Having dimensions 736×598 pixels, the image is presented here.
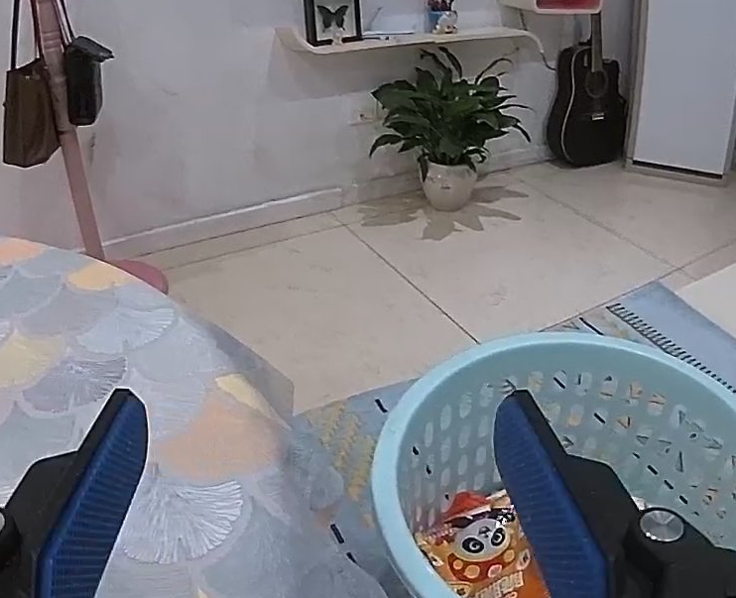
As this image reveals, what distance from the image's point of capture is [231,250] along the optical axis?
1902mm

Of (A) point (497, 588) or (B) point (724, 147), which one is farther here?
(B) point (724, 147)

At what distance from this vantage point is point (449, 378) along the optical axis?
16.32 inches

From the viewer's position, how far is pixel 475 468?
46.5 cm

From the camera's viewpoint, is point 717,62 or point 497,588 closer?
point 497,588

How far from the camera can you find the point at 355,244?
1921 mm

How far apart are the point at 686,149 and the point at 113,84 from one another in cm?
222.9

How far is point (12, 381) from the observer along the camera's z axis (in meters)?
0.28

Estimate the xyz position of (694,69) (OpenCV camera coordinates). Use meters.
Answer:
(1.356, -0.903, 2.117)

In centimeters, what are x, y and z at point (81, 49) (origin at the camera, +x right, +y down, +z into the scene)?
(-69.0, -60.0, 127.5)

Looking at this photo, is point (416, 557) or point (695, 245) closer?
point (416, 557)

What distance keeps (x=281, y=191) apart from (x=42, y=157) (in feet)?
2.81

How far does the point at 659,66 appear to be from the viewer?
7.146 feet

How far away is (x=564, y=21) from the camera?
221.2cm

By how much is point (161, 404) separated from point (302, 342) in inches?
48.94

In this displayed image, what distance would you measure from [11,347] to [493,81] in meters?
2.03

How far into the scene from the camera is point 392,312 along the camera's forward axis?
160.8 centimetres
